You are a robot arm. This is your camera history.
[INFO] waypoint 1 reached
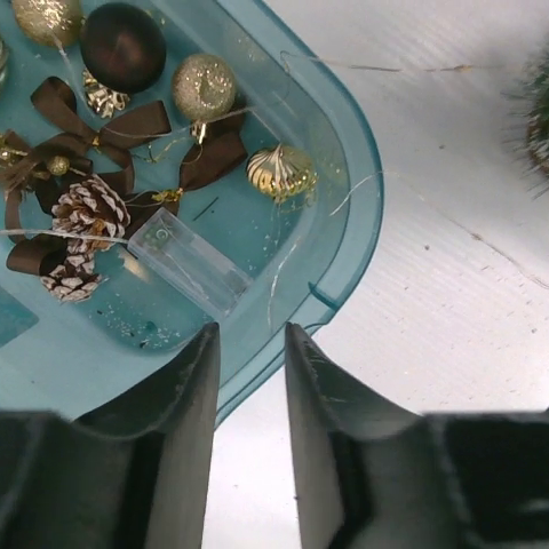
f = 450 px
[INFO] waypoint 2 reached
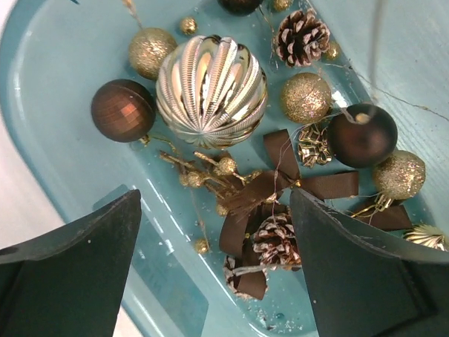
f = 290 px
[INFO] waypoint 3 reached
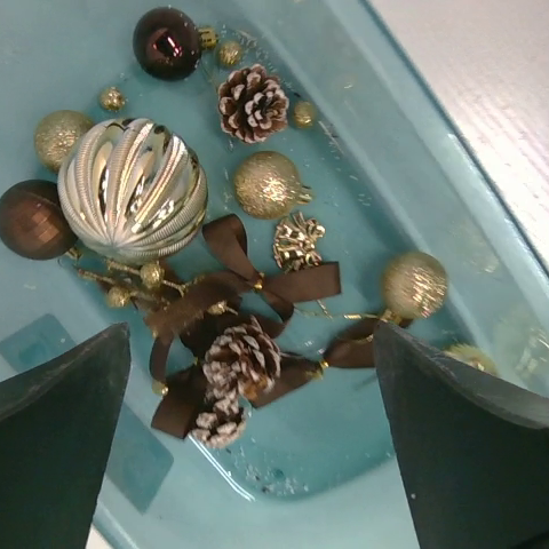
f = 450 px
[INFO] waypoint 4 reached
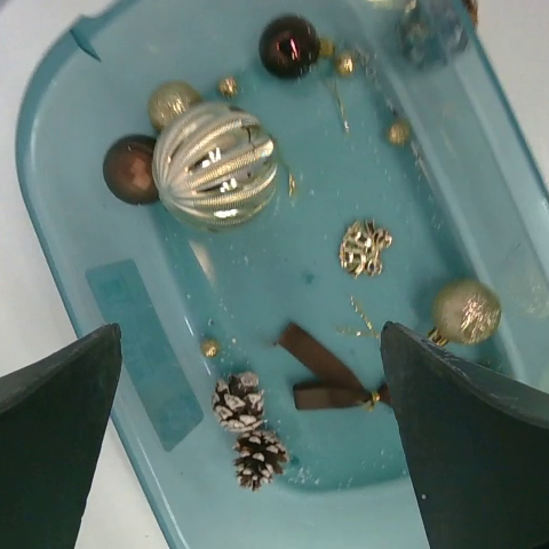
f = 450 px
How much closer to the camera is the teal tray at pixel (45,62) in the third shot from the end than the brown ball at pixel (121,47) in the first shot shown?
6.4cm
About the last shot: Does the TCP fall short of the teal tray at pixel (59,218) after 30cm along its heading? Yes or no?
no
